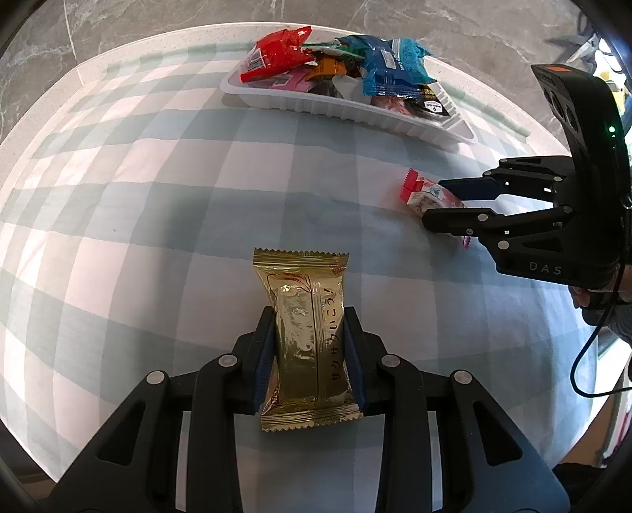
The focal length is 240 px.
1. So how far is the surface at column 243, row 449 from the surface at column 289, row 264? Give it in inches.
4.2 in
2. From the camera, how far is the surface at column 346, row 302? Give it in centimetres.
14.2 cm
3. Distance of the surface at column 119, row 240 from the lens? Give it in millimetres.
137 mm
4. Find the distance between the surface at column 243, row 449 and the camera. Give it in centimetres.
9.7 cm
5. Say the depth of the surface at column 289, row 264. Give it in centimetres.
12.1 cm
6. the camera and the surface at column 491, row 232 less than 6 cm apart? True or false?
false
